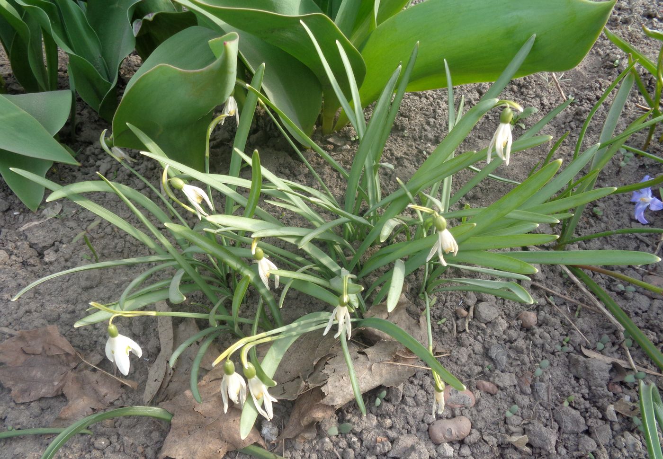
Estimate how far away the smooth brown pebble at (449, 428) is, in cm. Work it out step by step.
Edges: (428, 433), (471, 425)
Real size ~ 2.5 cm
Size in the image = sqrt((471 - 428)**2 + (433 - 425)**2) = 44 px
Focal length ~ 610 px
Depth = focal length * real size / size in the image = 610 * 2.5 / 44 = 34.7 cm
